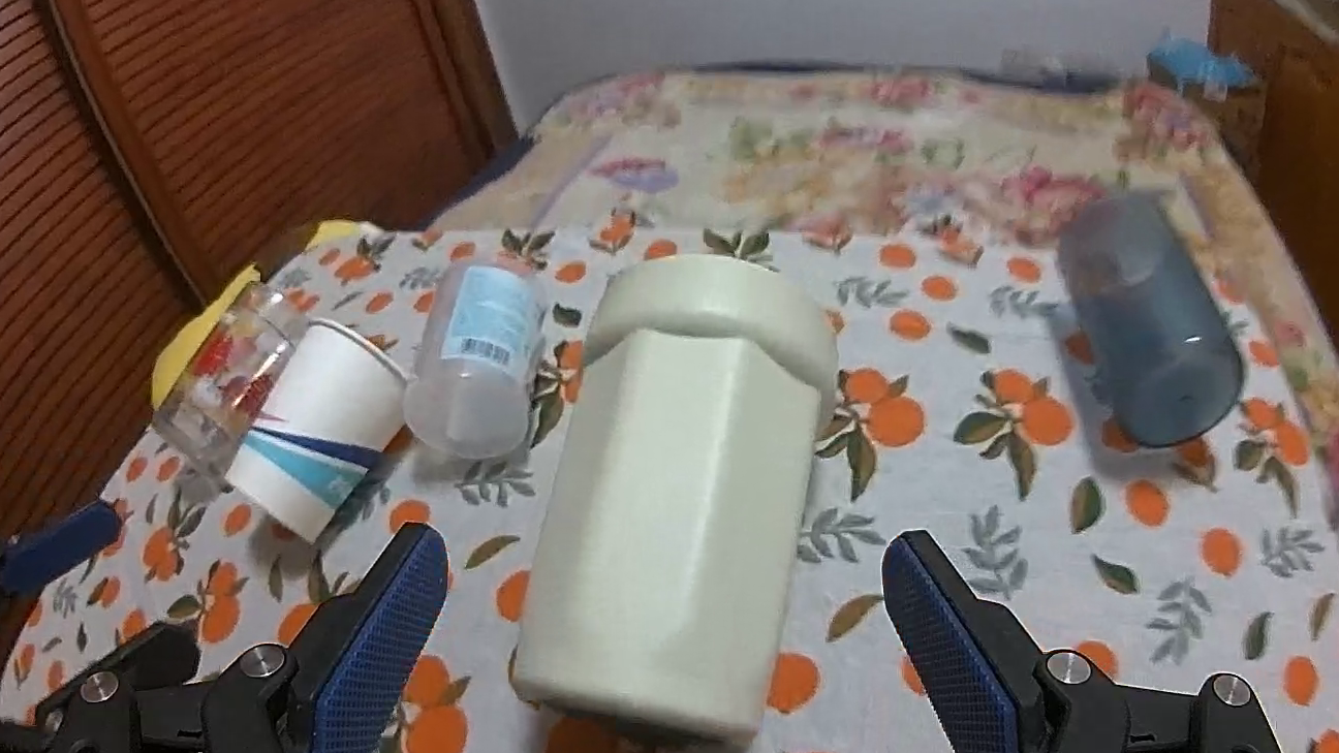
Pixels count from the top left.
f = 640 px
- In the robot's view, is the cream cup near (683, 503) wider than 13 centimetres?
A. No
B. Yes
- A. No
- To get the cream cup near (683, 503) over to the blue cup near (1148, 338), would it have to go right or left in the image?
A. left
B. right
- B. right
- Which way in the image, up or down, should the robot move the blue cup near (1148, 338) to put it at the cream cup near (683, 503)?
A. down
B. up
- A. down
